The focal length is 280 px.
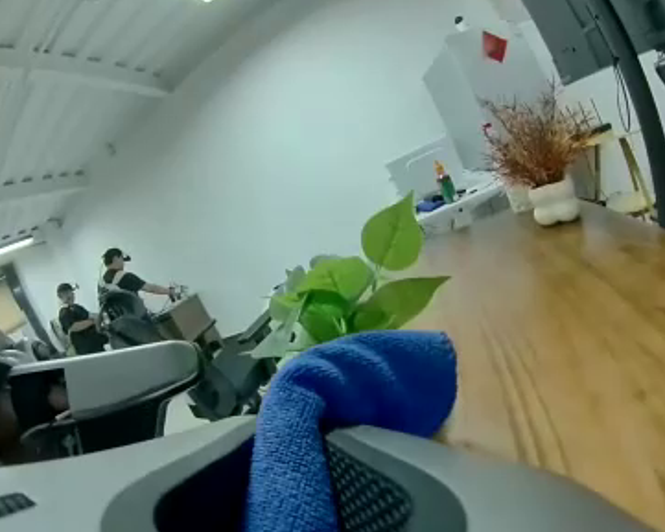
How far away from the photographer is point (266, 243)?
2339mm

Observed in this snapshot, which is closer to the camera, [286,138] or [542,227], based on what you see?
[542,227]

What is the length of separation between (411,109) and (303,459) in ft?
7.13

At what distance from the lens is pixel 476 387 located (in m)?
0.25

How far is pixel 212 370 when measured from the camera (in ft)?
3.21

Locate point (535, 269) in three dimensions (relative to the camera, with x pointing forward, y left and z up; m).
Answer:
(0.389, -0.314, -0.002)

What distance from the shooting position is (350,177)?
2060 millimetres

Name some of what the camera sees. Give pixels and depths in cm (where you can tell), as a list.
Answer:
- cloth [345, 385]: 9.8 cm
- plant [358, 295]

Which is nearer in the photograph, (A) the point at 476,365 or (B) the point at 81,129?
(A) the point at 476,365

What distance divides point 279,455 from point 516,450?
0.20 meters

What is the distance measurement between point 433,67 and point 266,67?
1.27 m

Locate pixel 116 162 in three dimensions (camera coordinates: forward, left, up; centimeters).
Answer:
(242.6, 230.3, 117.3)

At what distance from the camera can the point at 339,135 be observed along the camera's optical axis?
6.516 ft

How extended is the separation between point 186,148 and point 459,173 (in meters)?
2.27

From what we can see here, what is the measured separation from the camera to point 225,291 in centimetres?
255.2

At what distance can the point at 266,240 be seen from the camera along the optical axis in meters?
2.33

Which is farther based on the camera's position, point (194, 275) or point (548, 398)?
point (194, 275)

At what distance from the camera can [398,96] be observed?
181.1cm
